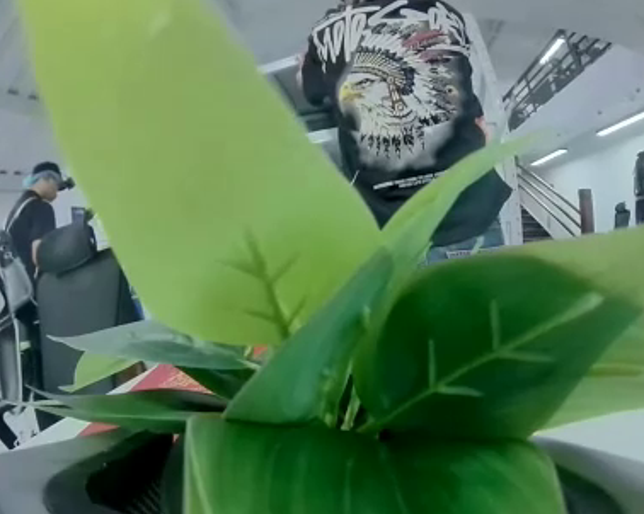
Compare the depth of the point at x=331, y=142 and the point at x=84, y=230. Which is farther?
the point at x=331, y=142
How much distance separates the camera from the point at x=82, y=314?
56.9 centimetres
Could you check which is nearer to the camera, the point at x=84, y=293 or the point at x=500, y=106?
the point at x=84, y=293
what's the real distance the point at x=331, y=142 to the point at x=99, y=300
106.9 centimetres
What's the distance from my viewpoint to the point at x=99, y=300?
56.7 centimetres
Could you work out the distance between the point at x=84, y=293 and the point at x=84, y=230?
18.7 centimetres
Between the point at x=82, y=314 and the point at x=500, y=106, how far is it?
169.4 centimetres
